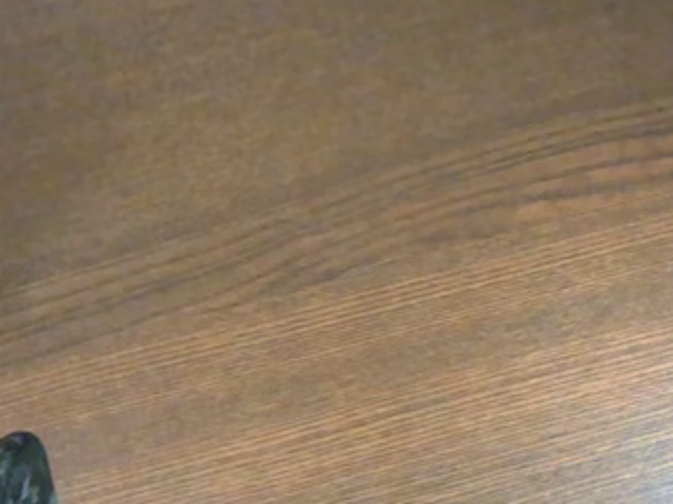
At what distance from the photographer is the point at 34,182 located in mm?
315

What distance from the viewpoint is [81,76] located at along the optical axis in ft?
1.061

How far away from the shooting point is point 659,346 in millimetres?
283

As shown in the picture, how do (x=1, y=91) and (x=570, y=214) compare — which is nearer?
(x=570, y=214)

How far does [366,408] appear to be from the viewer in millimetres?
288

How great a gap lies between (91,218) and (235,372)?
9.4cm

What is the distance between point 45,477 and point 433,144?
0.238 meters

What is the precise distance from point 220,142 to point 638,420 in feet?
0.714

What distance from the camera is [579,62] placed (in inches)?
12.14

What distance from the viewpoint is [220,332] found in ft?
0.976

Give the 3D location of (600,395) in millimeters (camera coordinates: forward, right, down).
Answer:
(281, 111, 60)

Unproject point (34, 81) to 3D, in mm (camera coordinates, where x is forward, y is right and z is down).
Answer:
(325, -138, -79)

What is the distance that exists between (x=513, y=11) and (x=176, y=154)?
170mm

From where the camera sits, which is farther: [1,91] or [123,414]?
[1,91]

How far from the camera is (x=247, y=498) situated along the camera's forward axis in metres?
0.284

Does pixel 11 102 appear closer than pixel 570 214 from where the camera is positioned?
No

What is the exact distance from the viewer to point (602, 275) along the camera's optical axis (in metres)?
0.290

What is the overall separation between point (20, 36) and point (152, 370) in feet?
0.555

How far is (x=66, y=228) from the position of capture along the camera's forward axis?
31.1cm

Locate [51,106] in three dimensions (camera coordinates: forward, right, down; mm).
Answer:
(322, -129, -67)

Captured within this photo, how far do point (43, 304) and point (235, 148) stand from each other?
0.106 meters
